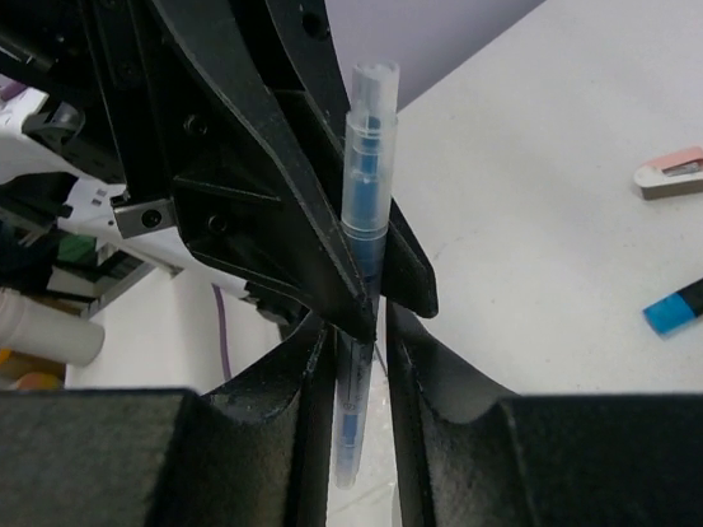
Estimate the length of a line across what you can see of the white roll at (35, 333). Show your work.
Actual size ≈ 8.3 cm
Endpoints: (30, 355), (42, 305)
Size in pixels = √((42 - 30)² + (355 - 305)²) = 51 px
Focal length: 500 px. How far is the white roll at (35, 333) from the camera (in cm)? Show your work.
Depth = focal length · actual size / size in pixels = 500 · 8.3 / 51 = 81.4 cm
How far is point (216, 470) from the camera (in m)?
0.04
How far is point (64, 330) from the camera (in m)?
0.85
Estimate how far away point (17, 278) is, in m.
1.69
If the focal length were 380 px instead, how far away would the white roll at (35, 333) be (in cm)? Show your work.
Depth = focal length · actual size / size in pixels = 380 · 8.3 / 51 = 61.8 cm
